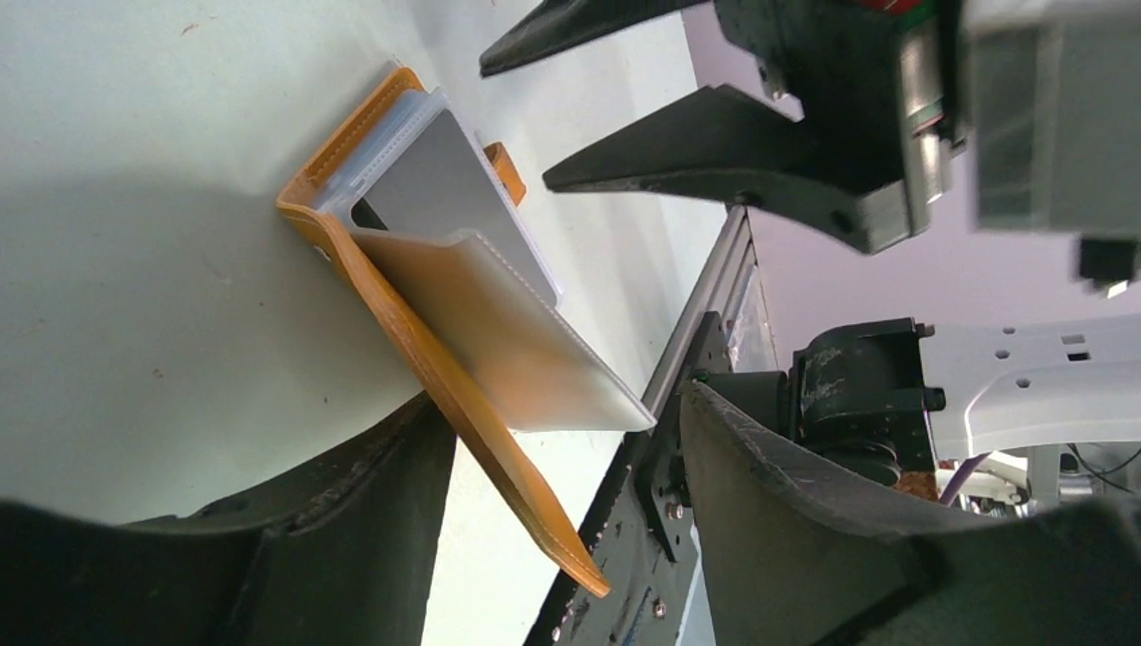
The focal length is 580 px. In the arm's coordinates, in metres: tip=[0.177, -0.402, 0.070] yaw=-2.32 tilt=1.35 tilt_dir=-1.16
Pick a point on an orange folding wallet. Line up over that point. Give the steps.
Orange folding wallet: at (450, 384)
Spot straight below the gripper: (392, 405)
Offset right in the picture ≈ -0.039 m (measured parallel to the ground, though from here the point appears right of the landing spot)
Offset up in the picture ≈ -0.002 m
Picture right, in the arm's axes = (cos(yaw), sin(yaw)) = (cos(-2.32), sin(-2.32)) = (-0.681, -0.732)
Picture up, in the arm's axes = (-sin(yaw), cos(yaw)) = (0.732, -0.681)
Move = offset right · picture right + offset up · picture up = -0.039 · (-0.681, -0.732) + (-0.002) · (0.732, -0.681) = (0.025, 0.030) m
Goal = tip + move = (0.177, -0.402) + (0.025, 0.030) = (0.202, -0.372) m
Distance to move = √(0.025² + 0.030²) = 0.039 m
Lined up to begin with (within 0.02 m)? 0.039 ≥ 0.02, so no
